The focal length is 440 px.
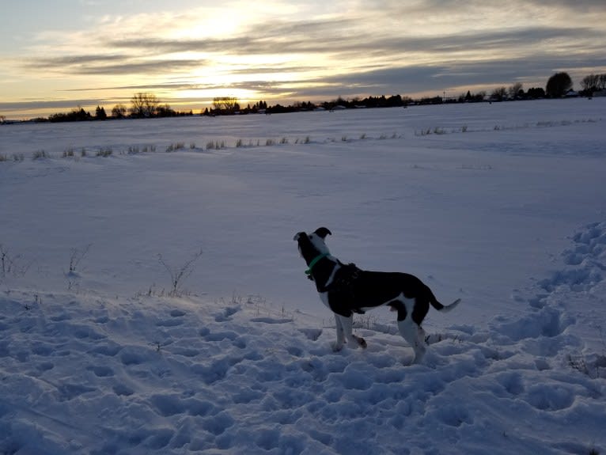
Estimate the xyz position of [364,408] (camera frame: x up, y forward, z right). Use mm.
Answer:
(-1650, 3984, 558)

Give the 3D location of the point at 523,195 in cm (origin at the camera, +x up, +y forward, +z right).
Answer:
(96, 1291, 650)

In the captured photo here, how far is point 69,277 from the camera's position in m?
7.50

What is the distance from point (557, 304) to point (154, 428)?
5.79 meters

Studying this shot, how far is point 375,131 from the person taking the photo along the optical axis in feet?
122

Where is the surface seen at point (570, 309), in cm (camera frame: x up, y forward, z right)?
(-118, 633, 387)

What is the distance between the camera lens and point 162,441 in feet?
11.7

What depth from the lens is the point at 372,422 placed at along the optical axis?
3760 mm

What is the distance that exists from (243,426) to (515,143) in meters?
25.1

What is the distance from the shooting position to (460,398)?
4094 millimetres

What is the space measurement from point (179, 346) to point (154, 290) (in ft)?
7.32

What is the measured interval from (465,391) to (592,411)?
1.06m

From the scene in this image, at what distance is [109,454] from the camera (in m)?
3.39

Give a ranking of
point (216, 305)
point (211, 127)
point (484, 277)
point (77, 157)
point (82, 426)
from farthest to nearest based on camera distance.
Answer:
point (211, 127)
point (77, 157)
point (484, 277)
point (216, 305)
point (82, 426)

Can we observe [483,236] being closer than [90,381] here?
No

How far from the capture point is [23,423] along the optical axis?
3.55 m

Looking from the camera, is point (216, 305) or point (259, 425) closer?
point (259, 425)

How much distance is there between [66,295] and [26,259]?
278 cm

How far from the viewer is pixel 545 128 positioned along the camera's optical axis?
32281 millimetres

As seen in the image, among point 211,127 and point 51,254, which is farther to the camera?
point 211,127

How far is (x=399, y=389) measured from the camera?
13.9 ft

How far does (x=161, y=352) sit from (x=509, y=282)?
5634mm

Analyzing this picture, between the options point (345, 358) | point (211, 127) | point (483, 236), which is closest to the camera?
point (345, 358)
